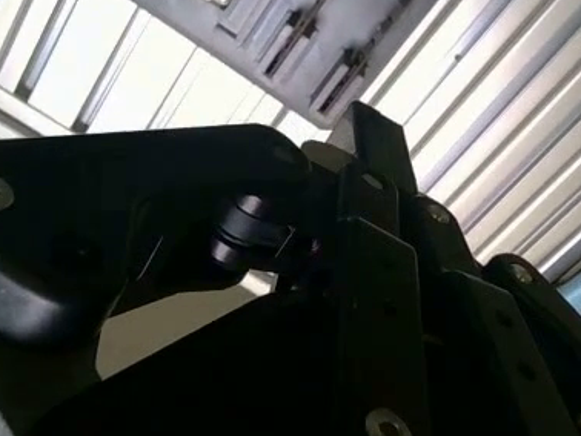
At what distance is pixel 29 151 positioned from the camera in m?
0.09

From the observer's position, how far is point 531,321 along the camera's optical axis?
103mm

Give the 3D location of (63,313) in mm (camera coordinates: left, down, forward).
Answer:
(25, 10, 71)

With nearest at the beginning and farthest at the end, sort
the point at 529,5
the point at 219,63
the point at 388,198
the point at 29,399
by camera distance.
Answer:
the point at 29,399, the point at 388,198, the point at 529,5, the point at 219,63

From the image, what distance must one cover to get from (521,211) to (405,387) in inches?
13.28

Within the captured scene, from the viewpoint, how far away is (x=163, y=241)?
0.10 meters

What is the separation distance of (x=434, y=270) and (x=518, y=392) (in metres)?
0.03

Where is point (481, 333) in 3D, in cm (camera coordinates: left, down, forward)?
(-2.7, 1.6, 8.4)

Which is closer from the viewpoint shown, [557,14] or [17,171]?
[17,171]

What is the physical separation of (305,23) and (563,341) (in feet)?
0.85

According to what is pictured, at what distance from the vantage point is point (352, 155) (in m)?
0.13

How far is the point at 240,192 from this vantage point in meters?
0.10

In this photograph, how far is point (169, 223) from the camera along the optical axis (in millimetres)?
98

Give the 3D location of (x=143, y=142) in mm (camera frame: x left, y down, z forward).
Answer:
(24, -12, 100)

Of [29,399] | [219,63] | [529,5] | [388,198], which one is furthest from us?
[219,63]

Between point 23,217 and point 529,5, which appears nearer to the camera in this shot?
point 23,217

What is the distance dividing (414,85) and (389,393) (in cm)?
29.9

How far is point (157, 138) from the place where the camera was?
0.334 feet

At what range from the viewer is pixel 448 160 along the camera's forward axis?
1.206 feet

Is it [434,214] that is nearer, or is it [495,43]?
[434,214]

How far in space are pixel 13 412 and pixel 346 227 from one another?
50mm

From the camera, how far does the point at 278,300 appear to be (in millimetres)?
90
